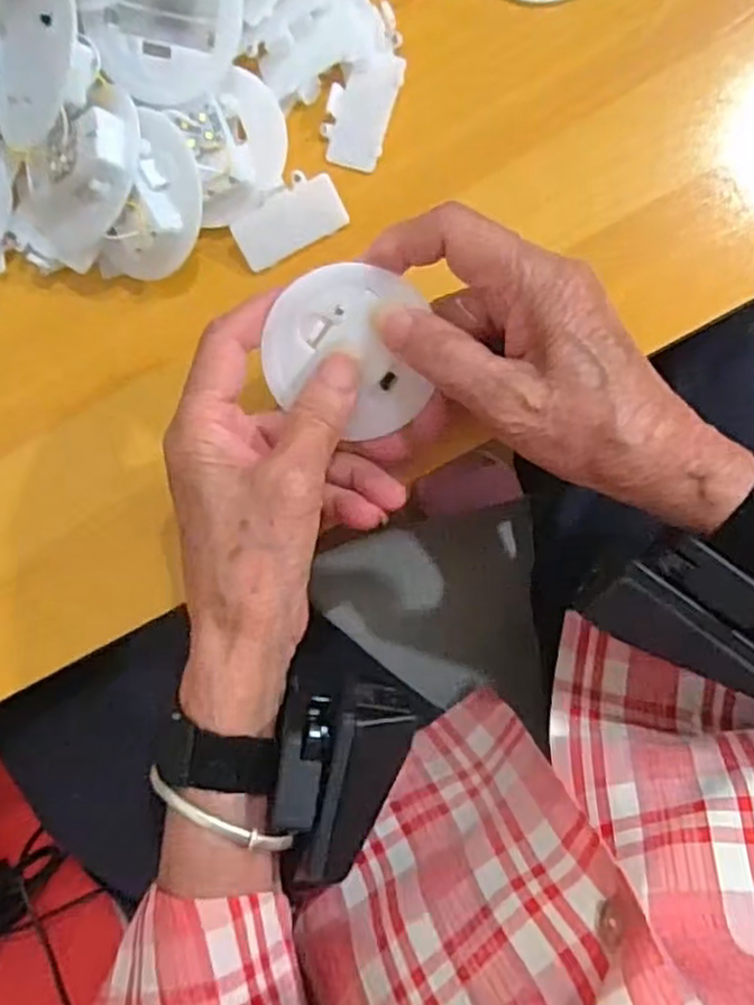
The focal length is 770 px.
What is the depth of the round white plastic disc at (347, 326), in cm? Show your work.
Edge pixels: (348, 262), (348, 442)
Real size ~ 6.8 cm
Size in pixels = 442 - 262 = 180 px
Depth = focal length * real size / size in pixels = 770 * 6.8 / 180 = 29.1 cm
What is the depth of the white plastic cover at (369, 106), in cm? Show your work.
Edge pixels: (383, 53), (347, 169)
Real size ~ 5.2 cm
Size in pixels = sqrt((383 - 347)**2 + (169 - 53)**2) = 121 px
Depth = focal length * real size / size in pixels = 770 * 5.2 / 121 = 33.1 cm
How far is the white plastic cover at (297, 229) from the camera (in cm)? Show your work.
Edge pixels: (236, 245), (337, 192)
Real size ~ 4.9 cm
Size in pixels = sqrt((337 - 236)**2 + (245 - 192)**2) = 114 px
Depth = focal length * real size / size in pixels = 770 * 4.9 / 114 = 33.1 cm
